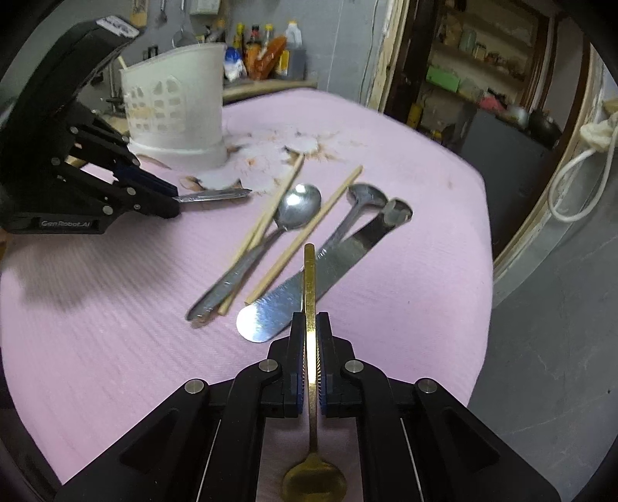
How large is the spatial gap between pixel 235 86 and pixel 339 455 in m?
0.808

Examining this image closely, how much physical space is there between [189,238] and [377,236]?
0.136 meters

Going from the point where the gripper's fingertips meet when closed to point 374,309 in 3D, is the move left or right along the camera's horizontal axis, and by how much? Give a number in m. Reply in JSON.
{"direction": "right", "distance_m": 0.038}

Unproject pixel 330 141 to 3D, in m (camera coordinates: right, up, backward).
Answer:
(0.031, 0.154, -0.288)

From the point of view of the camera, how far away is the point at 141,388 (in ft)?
0.278

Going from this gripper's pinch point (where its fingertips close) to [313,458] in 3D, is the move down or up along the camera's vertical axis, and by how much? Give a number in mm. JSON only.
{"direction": "down", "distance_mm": 51}

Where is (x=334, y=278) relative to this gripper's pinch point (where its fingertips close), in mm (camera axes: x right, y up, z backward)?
(16, 24, -14)

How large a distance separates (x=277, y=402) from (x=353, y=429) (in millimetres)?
53

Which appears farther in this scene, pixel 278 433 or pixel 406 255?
pixel 406 255

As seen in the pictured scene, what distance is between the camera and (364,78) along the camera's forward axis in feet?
2.044

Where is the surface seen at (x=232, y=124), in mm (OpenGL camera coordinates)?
(-114, 206, -312)

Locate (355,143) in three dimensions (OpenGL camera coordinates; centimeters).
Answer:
(6.8, 15.8, -29.7)

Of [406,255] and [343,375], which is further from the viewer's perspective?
[406,255]

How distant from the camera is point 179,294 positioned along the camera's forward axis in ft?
0.410

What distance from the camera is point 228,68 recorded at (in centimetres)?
63.3

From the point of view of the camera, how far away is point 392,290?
0.141 metres

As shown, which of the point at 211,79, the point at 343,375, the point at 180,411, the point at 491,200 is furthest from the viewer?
the point at 491,200

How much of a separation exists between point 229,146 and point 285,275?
201 millimetres

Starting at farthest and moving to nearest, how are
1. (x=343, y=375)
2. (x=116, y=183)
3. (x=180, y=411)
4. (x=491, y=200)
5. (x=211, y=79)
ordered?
1. (x=491, y=200)
2. (x=211, y=79)
3. (x=116, y=183)
4. (x=343, y=375)
5. (x=180, y=411)

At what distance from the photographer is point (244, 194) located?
0.190m

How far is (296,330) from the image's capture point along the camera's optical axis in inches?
4.05

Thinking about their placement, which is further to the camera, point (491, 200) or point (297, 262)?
point (491, 200)

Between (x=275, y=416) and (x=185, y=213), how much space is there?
162 mm

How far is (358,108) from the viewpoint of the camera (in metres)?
0.426

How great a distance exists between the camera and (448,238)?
0.181 m

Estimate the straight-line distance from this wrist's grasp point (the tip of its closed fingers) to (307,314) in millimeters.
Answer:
17

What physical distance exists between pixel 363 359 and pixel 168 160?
257mm
